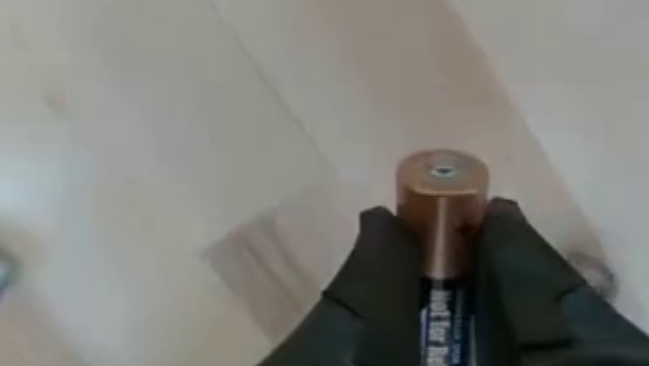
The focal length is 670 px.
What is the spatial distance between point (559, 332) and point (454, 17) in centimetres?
8.6

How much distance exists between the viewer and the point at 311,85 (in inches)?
5.83

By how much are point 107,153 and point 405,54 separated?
3.03 inches

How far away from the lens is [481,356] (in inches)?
2.64

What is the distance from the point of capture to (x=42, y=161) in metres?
0.17

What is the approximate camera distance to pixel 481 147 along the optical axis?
0.15 meters

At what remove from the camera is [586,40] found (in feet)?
0.44

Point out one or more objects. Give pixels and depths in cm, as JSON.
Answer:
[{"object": "dark blue label", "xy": [444, 352], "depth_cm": 8.3}]

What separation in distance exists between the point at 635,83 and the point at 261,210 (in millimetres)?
89

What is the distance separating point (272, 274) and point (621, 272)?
0.275 ft

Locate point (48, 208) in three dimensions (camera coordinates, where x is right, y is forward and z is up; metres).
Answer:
(-0.071, 0.174, -0.006)

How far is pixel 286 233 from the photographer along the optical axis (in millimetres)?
165

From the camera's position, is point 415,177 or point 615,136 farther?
point 615,136

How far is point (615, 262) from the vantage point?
0.502 feet

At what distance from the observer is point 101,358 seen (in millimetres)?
192

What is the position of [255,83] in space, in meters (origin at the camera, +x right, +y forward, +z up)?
(-0.015, 0.150, 0.023)

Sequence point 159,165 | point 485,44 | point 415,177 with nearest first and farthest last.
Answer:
point 415,177 < point 485,44 < point 159,165
